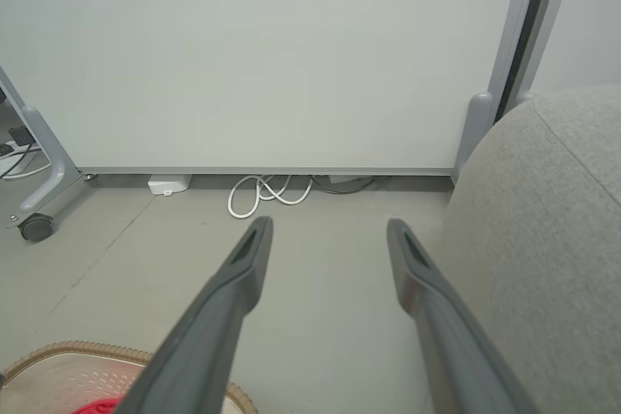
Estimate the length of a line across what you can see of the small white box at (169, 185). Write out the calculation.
Physical size ~ 9.9 cm
Edge pixels: (147, 185), (188, 185)
Size in the image = 188 - 147 = 41 px
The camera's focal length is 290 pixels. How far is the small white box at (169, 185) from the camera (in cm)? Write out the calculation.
Distance = focal length * physical size / size in the image = 290 * 9.9 / 41 = 70.0 cm
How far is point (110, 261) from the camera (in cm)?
58.5
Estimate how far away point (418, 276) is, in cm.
7.9
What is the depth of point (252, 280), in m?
0.084
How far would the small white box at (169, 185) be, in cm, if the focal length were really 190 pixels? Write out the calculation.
Distance = focal length * physical size / size in the image = 190 * 9.9 / 41 = 45.9 cm
